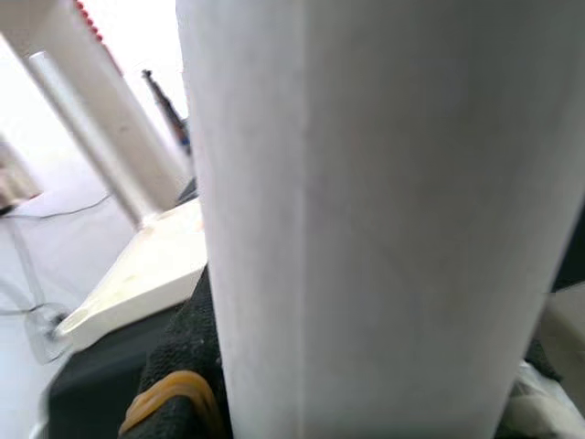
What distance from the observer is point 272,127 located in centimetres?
4.5

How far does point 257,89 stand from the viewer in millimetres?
45

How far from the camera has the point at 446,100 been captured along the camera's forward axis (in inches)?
1.55

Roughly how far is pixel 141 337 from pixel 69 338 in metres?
0.10

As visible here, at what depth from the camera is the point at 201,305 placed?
72 mm

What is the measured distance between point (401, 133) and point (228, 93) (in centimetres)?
2.2

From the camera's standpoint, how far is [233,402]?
0.07 m

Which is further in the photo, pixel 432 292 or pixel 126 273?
pixel 126 273

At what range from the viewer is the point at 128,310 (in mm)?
411

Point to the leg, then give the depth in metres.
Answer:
[384, 219], 0.045 metres

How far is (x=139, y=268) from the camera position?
48.8cm

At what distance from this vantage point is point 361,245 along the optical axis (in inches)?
1.83

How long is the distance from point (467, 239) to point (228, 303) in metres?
0.04

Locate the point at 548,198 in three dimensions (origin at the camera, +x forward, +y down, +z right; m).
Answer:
(0.046, -0.002, 0.032)

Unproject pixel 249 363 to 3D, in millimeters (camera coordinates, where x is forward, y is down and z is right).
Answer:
(62, 25, -7)
